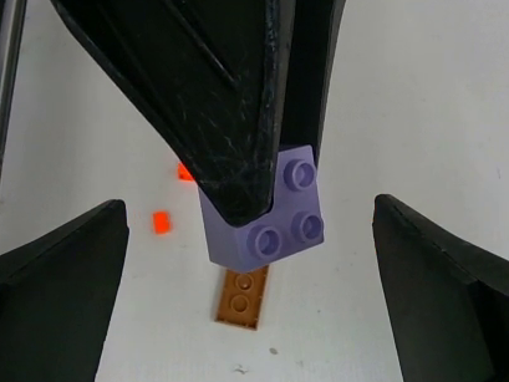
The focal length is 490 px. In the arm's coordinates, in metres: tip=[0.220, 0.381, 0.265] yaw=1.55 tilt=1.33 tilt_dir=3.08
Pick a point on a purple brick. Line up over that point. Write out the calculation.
Purple brick: at (288, 229)
Going straight down, the gripper lands at: (250, 209)
Offset right in the image ≈ 0.011 m
Offset up in the image ≈ -0.006 m
Image right, in the arm's axes = (cos(yaw), sin(yaw)) = (cos(1.55), sin(1.55)) = (0.021, 1.000)
Image up, in the arm's axes = (-sin(yaw), cos(yaw)) = (-1.000, 0.021)
Move = offset right · image right + offset up · image up = 0.011 · (0.021, 1.000) + (-0.006) · (-1.000, 0.021) = (0.006, 0.011) m
Goal = tip + move = (0.220, 0.381) + (0.006, 0.011) = (0.226, 0.392) m
Length of the move = √(0.006² + 0.011²) = 0.013 m
Lined up to begin with (within 0.02 m)? 0.013 < 0.02, so yes
